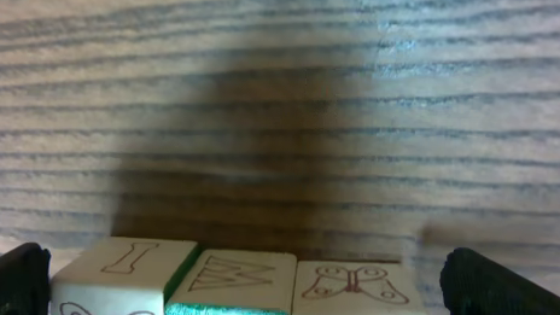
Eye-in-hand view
Q: To keep a tool well away from the butterfly block at x=355, y=298, on which side of the white cube at x=229, y=304 should it wait, right or left in the image?
A: left
Q: Suppose the butterfly block at x=355, y=298 stays put and the white cube at x=229, y=304 is blown away from it. Would the white cube at x=229, y=304 drift to the right in the photo?
A: no
